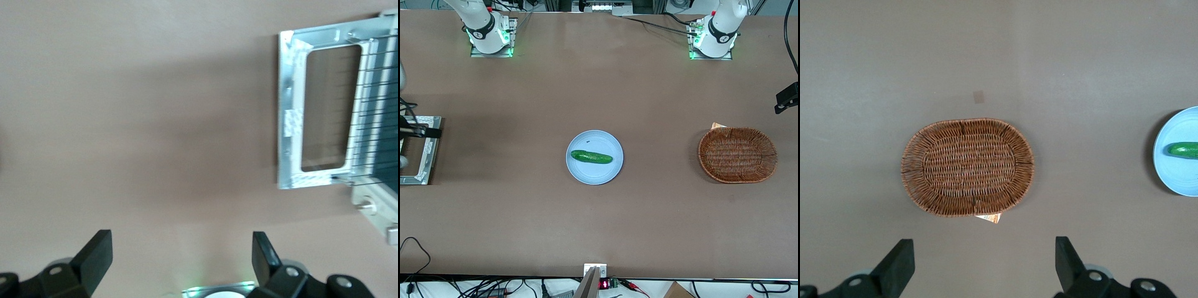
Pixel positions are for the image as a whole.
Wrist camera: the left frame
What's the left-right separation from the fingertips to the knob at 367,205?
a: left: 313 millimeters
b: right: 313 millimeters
b
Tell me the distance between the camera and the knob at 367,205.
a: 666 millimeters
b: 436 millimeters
b
